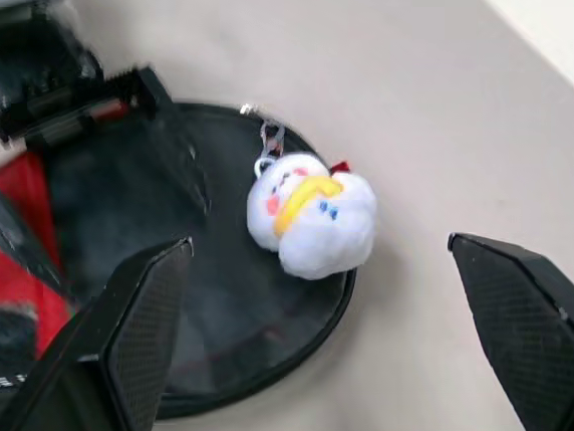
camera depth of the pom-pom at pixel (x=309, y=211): 17.9 cm
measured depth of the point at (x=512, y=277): 7.8 cm
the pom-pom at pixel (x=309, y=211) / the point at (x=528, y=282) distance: 11.2 cm
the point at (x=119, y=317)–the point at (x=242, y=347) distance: 12.6 cm
